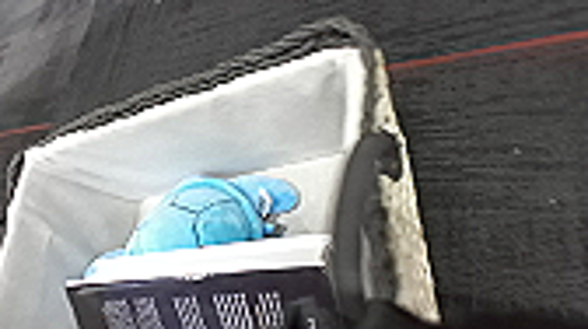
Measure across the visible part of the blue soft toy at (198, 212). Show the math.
True size: about 16.2 cm
Endpoints: (144, 219), (297, 200)
Size in pixels = sqrt((297 - 144)^2 + (219 - 200)^2) = 154 px
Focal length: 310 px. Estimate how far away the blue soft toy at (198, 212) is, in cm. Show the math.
Distance = focal length * true size / size in pixels = 310 * 16.2 / 154 = 32.6 cm
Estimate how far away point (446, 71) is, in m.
0.331
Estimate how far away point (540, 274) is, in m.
0.243
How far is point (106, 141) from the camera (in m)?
0.307
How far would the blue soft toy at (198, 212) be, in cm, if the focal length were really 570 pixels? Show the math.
Distance = focal length * true size / size in pixels = 570 * 16.2 / 154 = 60.0 cm
